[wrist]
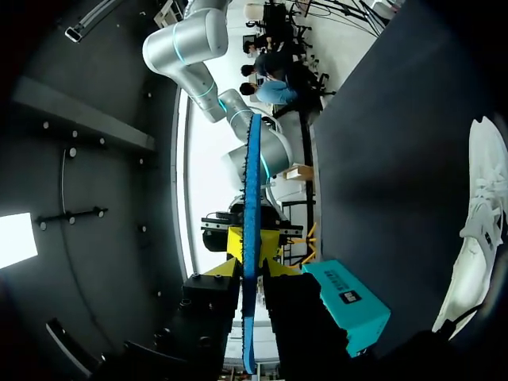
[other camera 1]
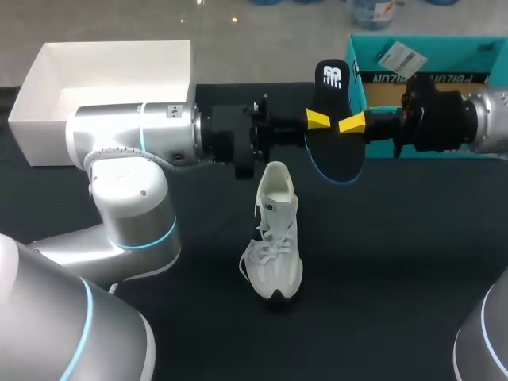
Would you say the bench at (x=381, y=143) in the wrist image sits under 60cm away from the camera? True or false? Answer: true
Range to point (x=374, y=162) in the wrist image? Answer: 37cm
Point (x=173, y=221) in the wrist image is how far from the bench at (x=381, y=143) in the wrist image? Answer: 319cm
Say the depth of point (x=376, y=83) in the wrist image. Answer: 27cm
